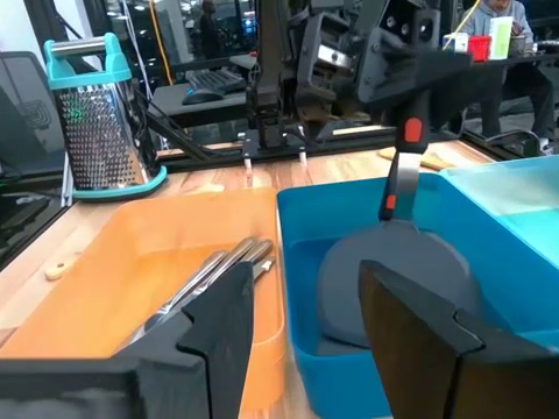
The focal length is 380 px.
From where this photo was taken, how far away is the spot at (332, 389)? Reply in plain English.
Roughly 21.9 cm from the viewpoint.
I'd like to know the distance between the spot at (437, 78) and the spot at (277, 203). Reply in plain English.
Close to 21.7 cm.
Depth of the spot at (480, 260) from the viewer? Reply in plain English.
Estimated at 34.1 cm.
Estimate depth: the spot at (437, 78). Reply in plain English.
Its depth is about 26.8 cm.
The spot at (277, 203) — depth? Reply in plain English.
About 43.3 cm from the camera.
